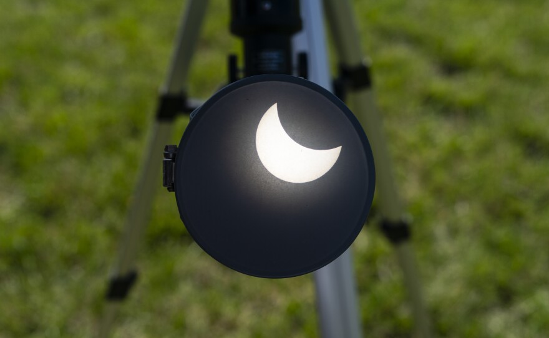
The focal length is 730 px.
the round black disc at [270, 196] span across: 123 mm
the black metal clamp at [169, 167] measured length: 29 mm
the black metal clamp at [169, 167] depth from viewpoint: 458 mm
